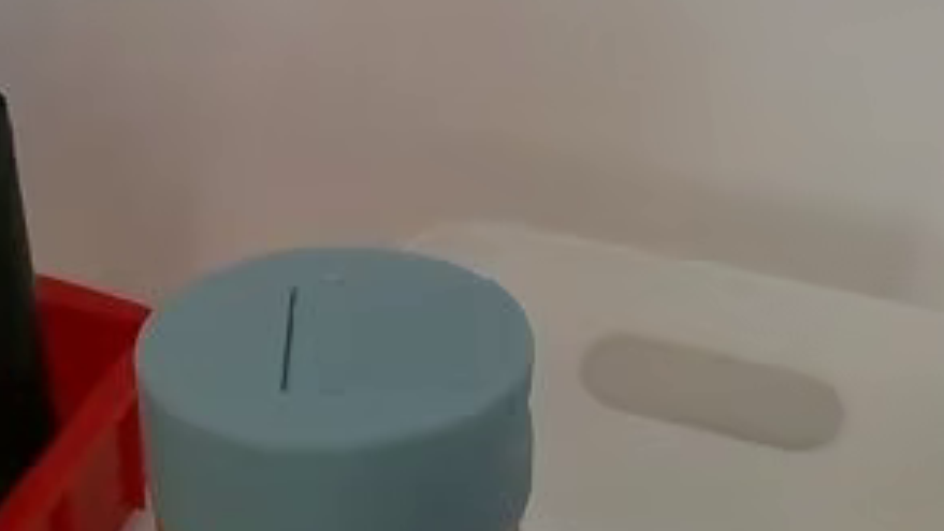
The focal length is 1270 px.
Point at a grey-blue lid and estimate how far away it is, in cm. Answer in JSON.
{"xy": [336, 419], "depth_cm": 12.9}
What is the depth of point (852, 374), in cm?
36.8
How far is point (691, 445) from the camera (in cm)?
39.7
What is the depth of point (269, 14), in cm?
46.4
